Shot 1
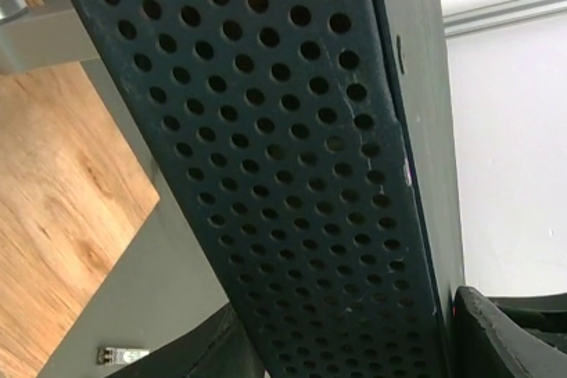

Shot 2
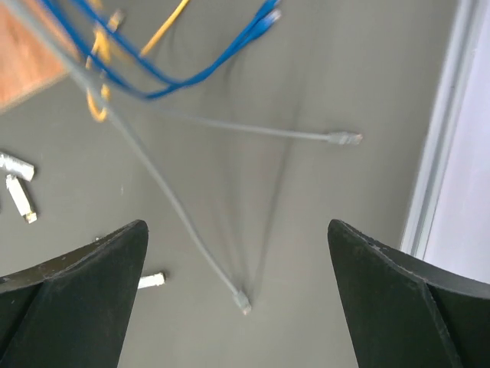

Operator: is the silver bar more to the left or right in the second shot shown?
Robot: left
